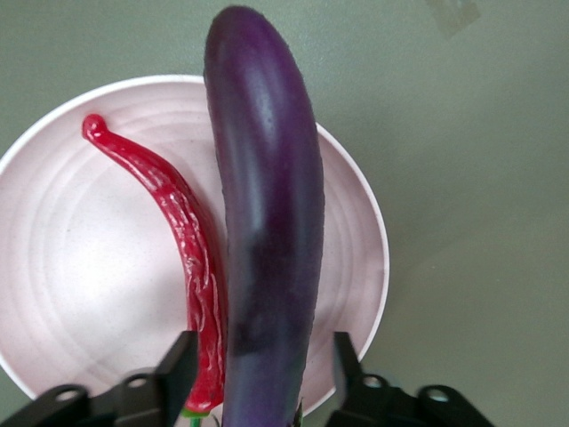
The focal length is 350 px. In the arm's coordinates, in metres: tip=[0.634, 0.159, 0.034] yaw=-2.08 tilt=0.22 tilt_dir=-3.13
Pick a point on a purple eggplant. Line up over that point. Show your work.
Purple eggplant: at (269, 160)
Going straight down, the gripper lands at: (265, 347)
Gap right in the image ≈ 0.003 m
Gap up in the image ≈ 0.091 m
Image right, in the arm's axes = (cos(yaw), sin(yaw)) = (cos(-2.08), sin(-2.08)) = (-0.487, -0.873)
Image up, in the arm's axes = (-sin(yaw), cos(yaw)) = (0.873, -0.487)
Move = gap right × image right + gap up × image up = 0.003 × (-0.487, -0.873) + 0.091 × (0.873, -0.487) = (0.078, -0.047) m
New position = tip + move = (0.634, 0.159) + (0.078, -0.047) = (0.712, 0.112) m
Distance to move = √(0.078² + (-0.047)²) = 0.091 m
Already lined up (within 0.02 m)? 0.091 ≥ 0.02, so no
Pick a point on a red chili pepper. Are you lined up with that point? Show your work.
Red chili pepper: at (188, 218)
Going straight down, the gripper lands at: (265, 347)
Gap right in the image ≈ -0.035 m
Gap up in the image ≈ 0.060 m
Image right, in the arm's axes = (cos(yaw), sin(yaw)) = (cos(-2.08), sin(-2.08)) = (-0.487, -0.873)
Image up, in the arm's axes = (-sin(yaw), cos(yaw)) = (0.873, -0.487)
Move = gap right × image right + gap up × image up = -0.035 × (-0.487, -0.873) + 0.060 × (0.873, -0.487) = (0.069, 0.001) m
New position = tip + move = (0.634, 0.159) + (0.069, 0.001) = (0.703, 0.160) m
Distance to move = √(0.069² + 0.001²) = 0.069 m
Lined up (within 0.02 m)? 0.069 ≥ 0.02, so no
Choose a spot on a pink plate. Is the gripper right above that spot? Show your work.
Pink plate: at (93, 307)
Going straight down, the gripper lands at: (265, 347)
Gap right in the image ≈ -0.090 m
Gap up in the image ≈ 0.010 m
Image right, in the arm's axes = (cos(yaw), sin(yaw)) = (cos(-2.08), sin(-2.08)) = (-0.487, -0.873)
Image up, in the arm's axes = (-sin(yaw), cos(yaw)) = (0.873, -0.487)
Move = gap right × image right + gap up × image up = -0.090 × (-0.487, -0.873) + 0.010 × (0.873, -0.487) = (0.053, 0.074) m
New position = tip + move = (0.634, 0.159) + (0.053, 0.074) = (0.687, 0.233) m
Distance to move = √(0.053² + 0.074²) = 0.091 m
Lined up (within 0.02 m)? 0.091 ≥ 0.02, so no
